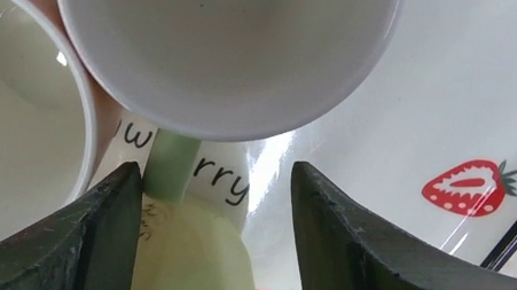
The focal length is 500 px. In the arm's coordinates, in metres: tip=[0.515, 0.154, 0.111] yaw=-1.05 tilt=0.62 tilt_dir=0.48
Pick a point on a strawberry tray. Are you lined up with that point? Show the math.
Strawberry tray: pixel (498, 98)
Where the gripper would land, going straight down: (214, 102)
Gap right in the image ~ 0.132 m
Gap up in the image ~ 0.001 m
Image right, in the arm's axes = (cos(yaw), sin(yaw)) = (cos(-1.05), sin(-1.05)) = (0.498, -0.867)
Image up, in the arm's axes = (-sin(yaw), cos(yaw)) = (0.867, 0.498)
Move = gap right * image right + gap up * image up = 0.132 * (0.498, -0.867) + 0.001 * (0.867, 0.498) = (0.067, -0.114) m
New position = tip + move = (0.515, 0.154) + (0.067, -0.114) = (0.582, 0.040) m
Length of the move = sqrt(0.067**2 + (-0.114)**2) = 0.132 m
Lined up (within 0.02 m)? 0.132 >= 0.02, so no
